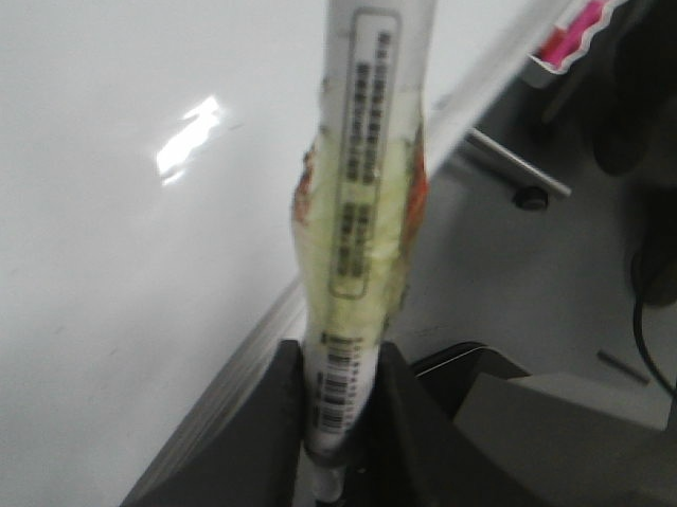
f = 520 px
which is deeper the surface at (x=79, y=399) or the surface at (x=458, y=450)
Format: JSON
Answer: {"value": "surface at (x=79, y=399)"}
Determine whether the marker at (x=364, y=189) is located at a distance greater than 14 centimetres from the camera. Format: JSON
Answer: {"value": false}
Say the depth of the surface at (x=349, y=465). (in cm) Format: JSON
Answer: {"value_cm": 10.7}
Work out how far the surface at (x=50, y=131) is from the camera's viewpoint. (in cm) Format: JSON
Answer: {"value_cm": 14.4}
How far from the marker at (x=364, y=189) is the surface at (x=289, y=333)? (in cm) Format: JSON
Answer: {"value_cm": 12.4}
Need depth of the surface at (x=422, y=271) from the camera. (in cm) Format: JSON
Answer: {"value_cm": 112.3}
What's the camera depth reading for the surface at (x=512, y=290)? (in cm) Format: JSON
Answer: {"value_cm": 115.9}
Are the camera and the surface at (x=289, y=333) separated by more than 30 centimetres? Format: JSON
Answer: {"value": false}
